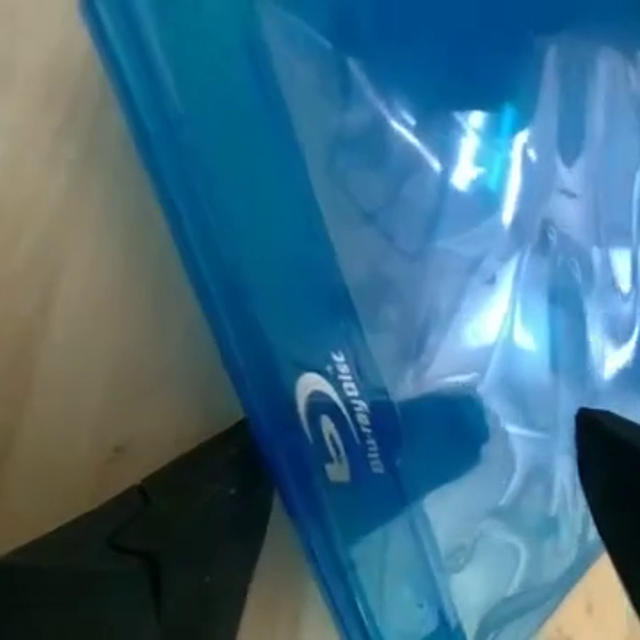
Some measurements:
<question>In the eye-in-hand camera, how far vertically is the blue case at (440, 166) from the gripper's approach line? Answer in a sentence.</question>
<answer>In the gripper's frame, the blue case at (440, 166)'s up/down displacement from the approach line is 0.045 m up.</answer>
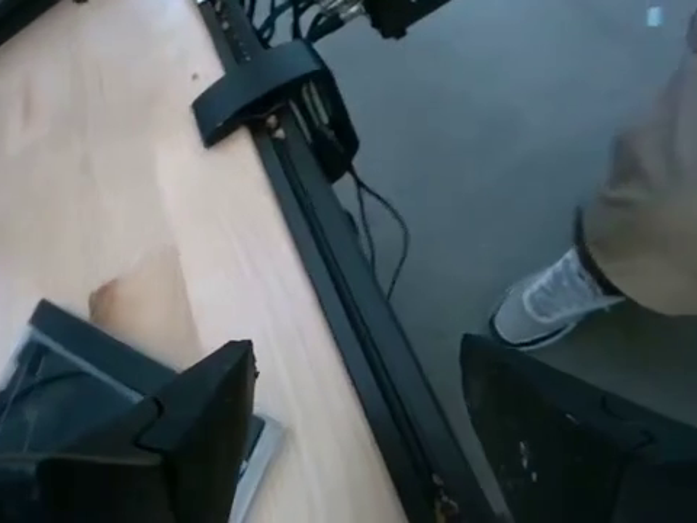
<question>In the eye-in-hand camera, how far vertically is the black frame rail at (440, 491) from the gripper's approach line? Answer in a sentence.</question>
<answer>In the gripper's frame, the black frame rail at (440, 491)'s up/down displacement from the approach line is 0.035 m down.</answer>
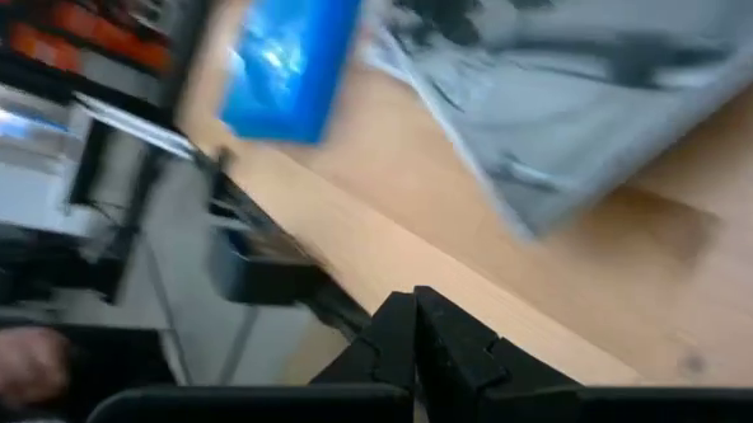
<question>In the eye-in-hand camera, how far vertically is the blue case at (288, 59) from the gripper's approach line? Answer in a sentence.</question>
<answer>In the gripper's frame, the blue case at (288, 59)'s up/down displacement from the approach line is 0.065 m up.</answer>
